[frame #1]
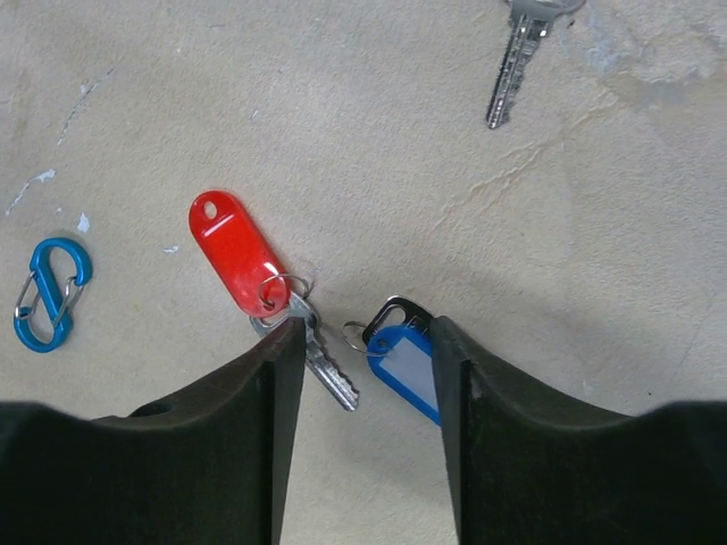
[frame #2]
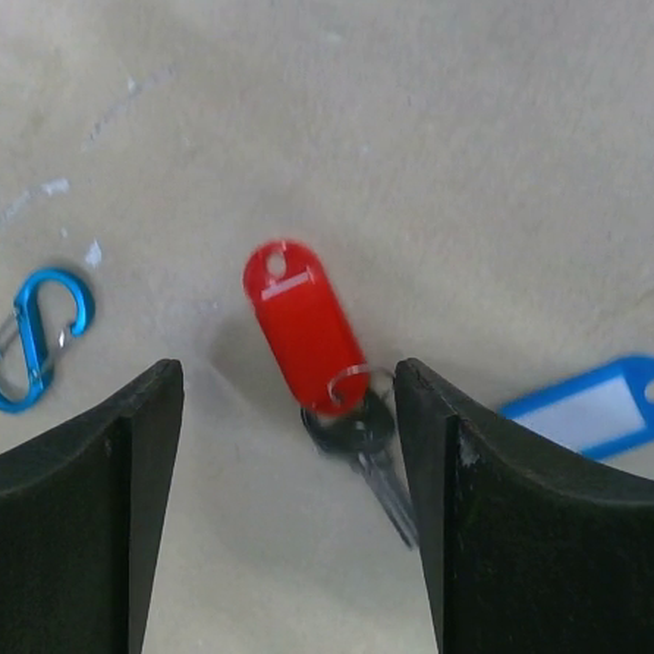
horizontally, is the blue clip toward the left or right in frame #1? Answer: left
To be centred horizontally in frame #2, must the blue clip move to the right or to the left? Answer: right
